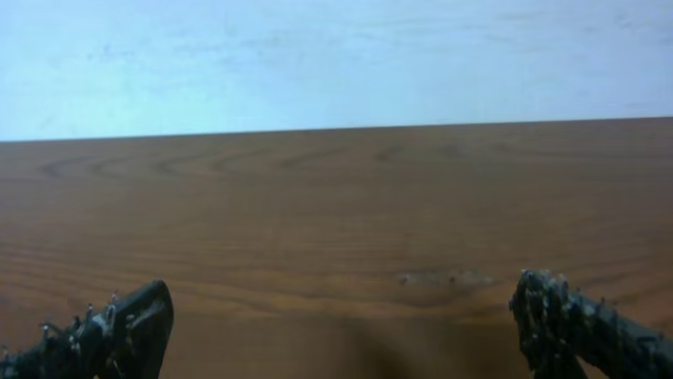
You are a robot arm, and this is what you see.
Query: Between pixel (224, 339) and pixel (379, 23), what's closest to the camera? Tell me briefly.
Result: Pixel (224, 339) is closer to the camera.
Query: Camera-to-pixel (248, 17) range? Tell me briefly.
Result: 18.9 inches.
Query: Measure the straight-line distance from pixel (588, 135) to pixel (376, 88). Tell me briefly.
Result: I get 12.4 inches.
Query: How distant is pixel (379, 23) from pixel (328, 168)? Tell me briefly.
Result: Straight line: 8.4 inches.
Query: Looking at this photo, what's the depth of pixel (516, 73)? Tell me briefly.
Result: 19.3 inches or so.
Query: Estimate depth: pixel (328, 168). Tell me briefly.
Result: That's 18.5 inches.
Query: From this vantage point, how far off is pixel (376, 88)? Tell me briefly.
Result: Approximately 20.6 inches.
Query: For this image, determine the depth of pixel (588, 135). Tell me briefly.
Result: Somewhere near 19.3 inches.
